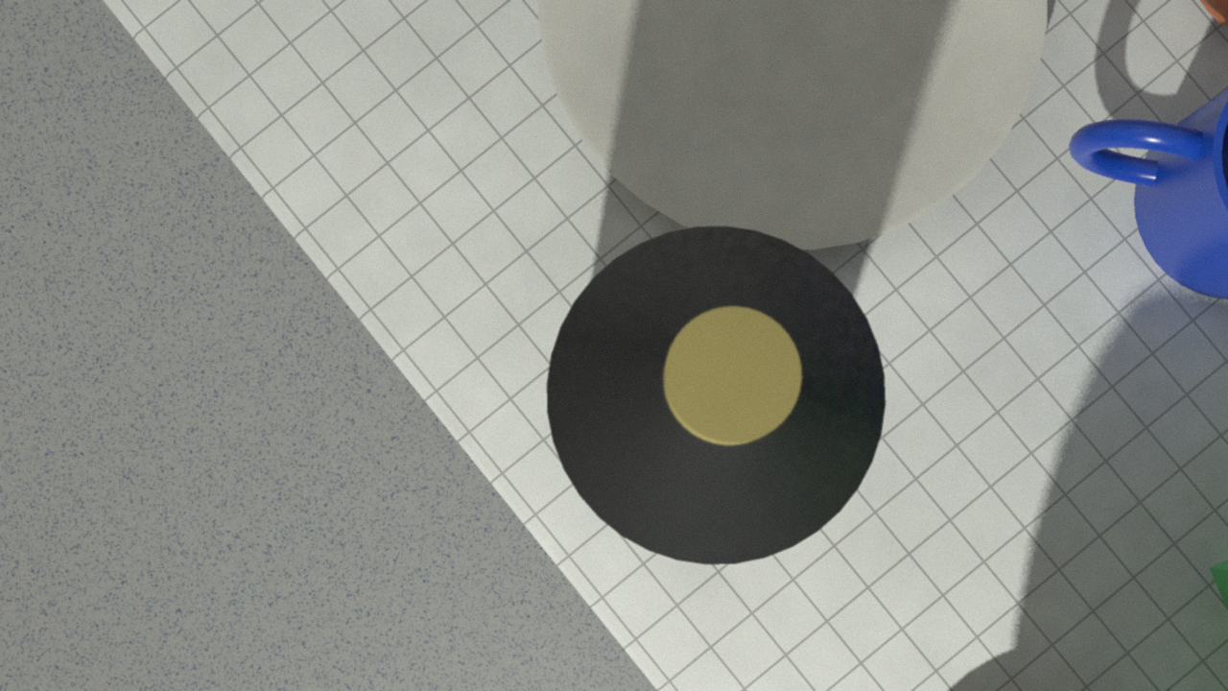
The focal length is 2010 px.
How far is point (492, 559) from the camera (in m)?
1.66
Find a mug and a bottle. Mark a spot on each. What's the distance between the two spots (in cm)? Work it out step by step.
Mug: at (1172, 188), depth ~ 70.5 cm
Bottle: at (716, 394), depth ~ 44.1 cm
Offset across the image ~ 18.6 cm
Depth offset = 70.5 - 44.1 = 26.4 cm
Distance = sqrt(offset across the image**2 + depth offset**2) = sqrt(18.6**2 + 26.4**2) = 32.3 cm
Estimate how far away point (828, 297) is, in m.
0.51
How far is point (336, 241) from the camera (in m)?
0.76
